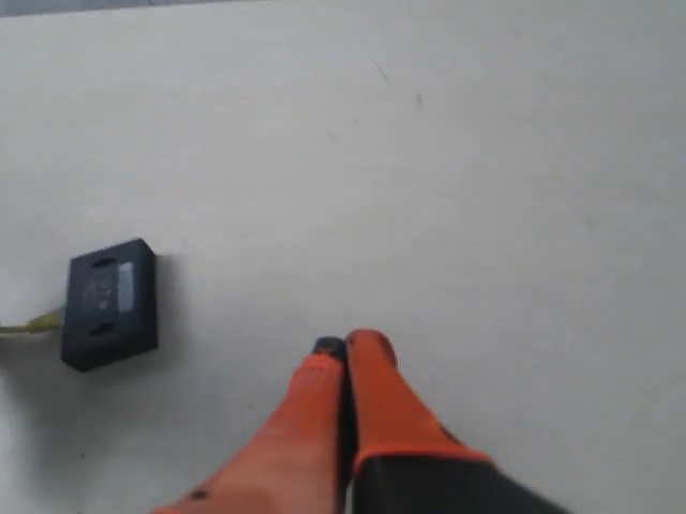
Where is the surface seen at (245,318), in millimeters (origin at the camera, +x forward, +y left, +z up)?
(345, 63, -54)

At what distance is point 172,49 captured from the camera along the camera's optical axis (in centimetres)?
53.3

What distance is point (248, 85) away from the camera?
48.0 centimetres

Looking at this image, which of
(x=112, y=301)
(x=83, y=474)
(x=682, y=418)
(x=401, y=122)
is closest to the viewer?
(x=682, y=418)

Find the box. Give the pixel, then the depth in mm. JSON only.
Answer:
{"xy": [109, 302], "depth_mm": 343}

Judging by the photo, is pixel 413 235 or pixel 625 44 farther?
pixel 625 44

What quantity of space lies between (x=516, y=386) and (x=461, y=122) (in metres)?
0.205

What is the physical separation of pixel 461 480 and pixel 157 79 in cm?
51.6

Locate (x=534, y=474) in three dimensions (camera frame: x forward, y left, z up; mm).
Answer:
(266, -96, -119)

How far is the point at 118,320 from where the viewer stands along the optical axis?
0.334m

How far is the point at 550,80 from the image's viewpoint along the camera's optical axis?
1.355 feet

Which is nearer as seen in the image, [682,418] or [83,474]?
[682,418]

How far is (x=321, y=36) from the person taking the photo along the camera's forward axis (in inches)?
19.73

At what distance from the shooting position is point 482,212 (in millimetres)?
356

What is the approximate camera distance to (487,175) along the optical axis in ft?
1.224

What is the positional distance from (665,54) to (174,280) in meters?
0.404

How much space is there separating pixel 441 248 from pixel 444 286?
0.028m

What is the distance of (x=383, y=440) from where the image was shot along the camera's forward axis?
0.075 metres
